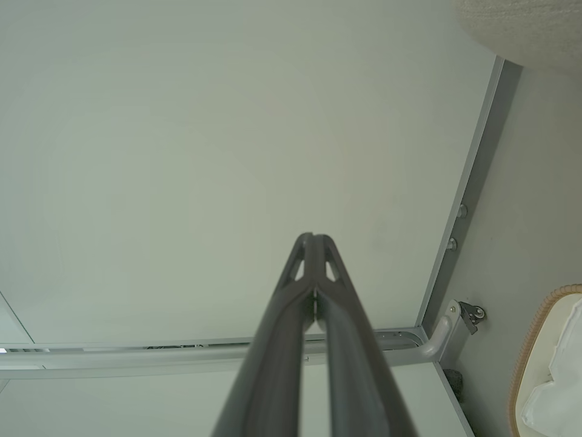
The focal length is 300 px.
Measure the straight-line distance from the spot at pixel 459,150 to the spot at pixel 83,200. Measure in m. 0.829
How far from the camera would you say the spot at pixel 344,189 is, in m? 0.676
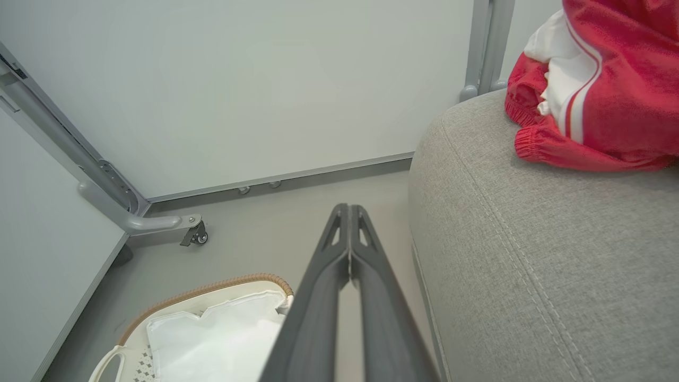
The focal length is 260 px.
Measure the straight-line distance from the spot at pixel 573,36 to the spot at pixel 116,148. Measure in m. 0.915
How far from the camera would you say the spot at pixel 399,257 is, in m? 0.577
